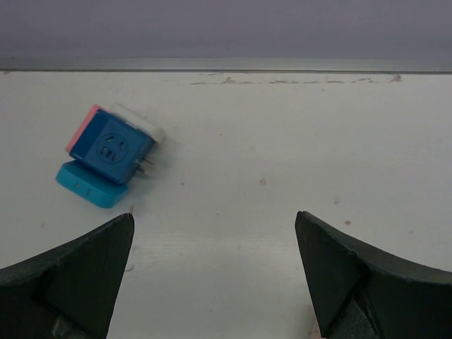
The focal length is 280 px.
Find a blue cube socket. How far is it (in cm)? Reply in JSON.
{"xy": [110, 147], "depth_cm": 28.4}
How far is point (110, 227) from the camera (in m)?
0.121
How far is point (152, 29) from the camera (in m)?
0.369
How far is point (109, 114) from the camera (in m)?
0.286
